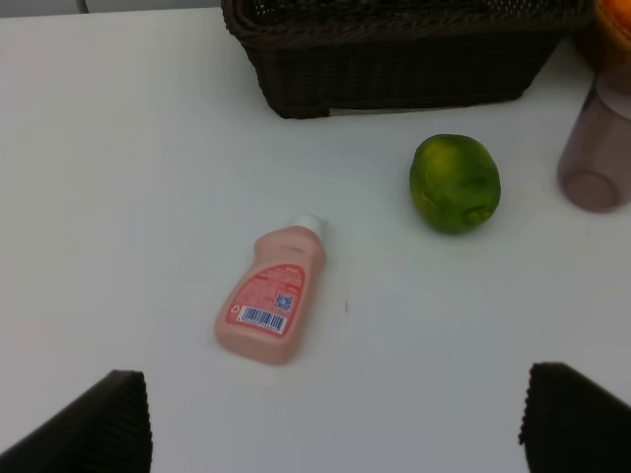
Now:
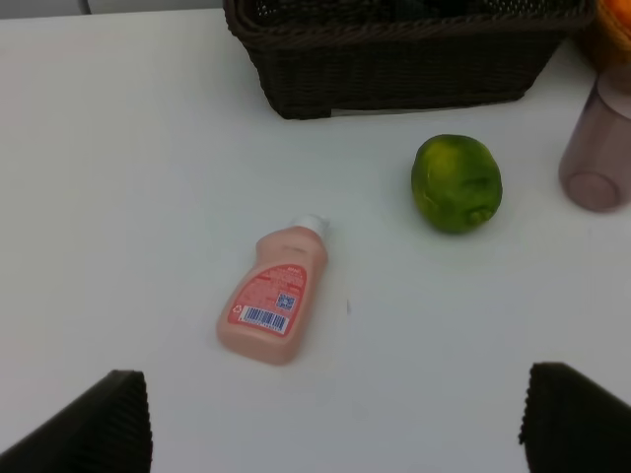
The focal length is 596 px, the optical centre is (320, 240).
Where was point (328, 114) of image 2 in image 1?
[327, 114]
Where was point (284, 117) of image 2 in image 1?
[282, 117]
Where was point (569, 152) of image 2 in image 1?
[567, 151]
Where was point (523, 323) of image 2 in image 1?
[521, 323]
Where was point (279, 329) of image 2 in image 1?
[277, 329]
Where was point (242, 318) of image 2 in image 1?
[240, 318]
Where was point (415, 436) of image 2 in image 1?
[414, 436]
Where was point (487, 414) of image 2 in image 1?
[486, 414]
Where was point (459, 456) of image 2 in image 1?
[458, 456]
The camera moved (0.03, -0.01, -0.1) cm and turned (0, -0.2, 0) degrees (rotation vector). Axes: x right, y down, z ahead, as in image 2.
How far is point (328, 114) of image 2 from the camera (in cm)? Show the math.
Match in image 1: (327, 114)
Lens distortion: small
With the camera's turn undone = (327, 114) rotated by (0, 0.2, 0) degrees = (329, 114)
Disparity in x = 329 - 328 = 1 px, too small to triangulate
Depth by eye ≈ 52.5 cm
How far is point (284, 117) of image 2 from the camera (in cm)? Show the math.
Match in image 1: (282, 117)
Lens distortion: small
With the camera's turn undone = (282, 117) rotated by (0, 0.2, 0) degrees = (284, 117)
Disparity in x = 284 - 284 = 0 px, too small to triangulate
Depth by eye ≈ 52.7 cm
